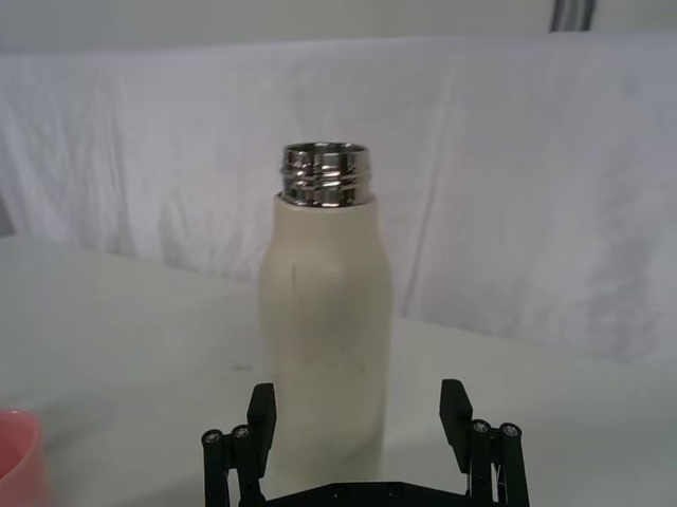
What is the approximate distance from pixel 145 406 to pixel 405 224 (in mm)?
342

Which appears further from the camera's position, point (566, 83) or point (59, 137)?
point (59, 137)

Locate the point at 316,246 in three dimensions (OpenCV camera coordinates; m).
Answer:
(-0.010, -0.006, 0.169)

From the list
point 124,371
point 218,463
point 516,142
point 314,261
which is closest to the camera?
point 218,463

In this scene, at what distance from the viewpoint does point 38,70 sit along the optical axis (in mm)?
686

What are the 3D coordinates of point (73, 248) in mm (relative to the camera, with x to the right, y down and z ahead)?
(-450, -19, 691)

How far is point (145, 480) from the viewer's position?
28.6 centimetres

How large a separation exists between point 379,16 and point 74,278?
1.929 feet

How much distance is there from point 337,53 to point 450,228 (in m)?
0.25

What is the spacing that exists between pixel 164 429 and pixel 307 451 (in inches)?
7.32

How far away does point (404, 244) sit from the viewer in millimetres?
528

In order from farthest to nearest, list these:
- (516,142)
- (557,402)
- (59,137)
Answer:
(59,137) → (516,142) → (557,402)

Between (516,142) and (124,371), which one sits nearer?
(124,371)

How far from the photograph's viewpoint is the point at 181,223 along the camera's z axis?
675mm

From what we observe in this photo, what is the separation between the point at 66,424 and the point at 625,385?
49.1cm

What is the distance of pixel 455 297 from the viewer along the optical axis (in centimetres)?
52.5

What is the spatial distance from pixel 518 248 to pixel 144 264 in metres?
0.53

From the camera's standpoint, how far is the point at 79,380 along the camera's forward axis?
0.39 m

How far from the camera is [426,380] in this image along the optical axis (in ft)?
1.29

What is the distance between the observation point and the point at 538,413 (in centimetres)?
35.1

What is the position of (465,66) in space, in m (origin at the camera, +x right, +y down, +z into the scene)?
(0.131, -0.206, 0.438)

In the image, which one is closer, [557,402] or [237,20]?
[557,402]

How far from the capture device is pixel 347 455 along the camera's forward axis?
7.88 inches
